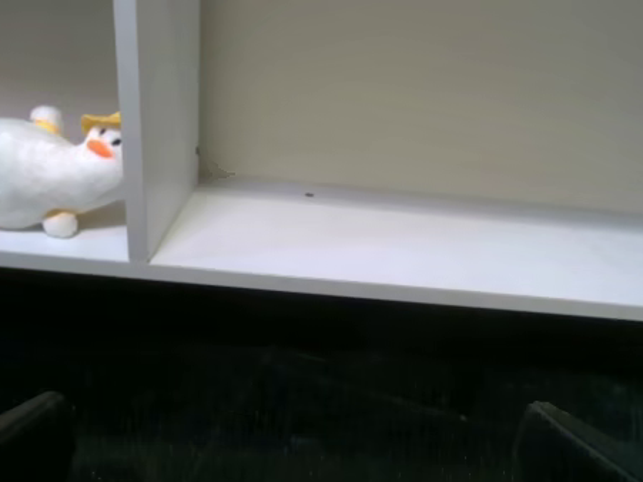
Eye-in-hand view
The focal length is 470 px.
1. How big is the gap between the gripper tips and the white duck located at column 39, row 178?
About 10.8in.
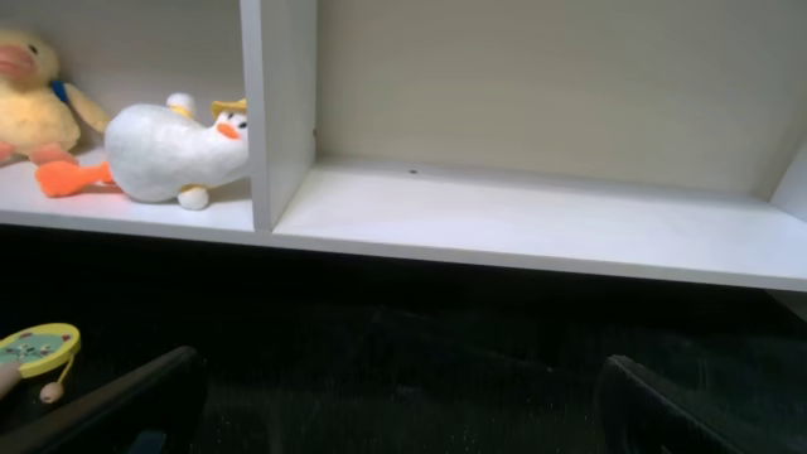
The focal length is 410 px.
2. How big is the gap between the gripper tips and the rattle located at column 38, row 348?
About 12.4in.
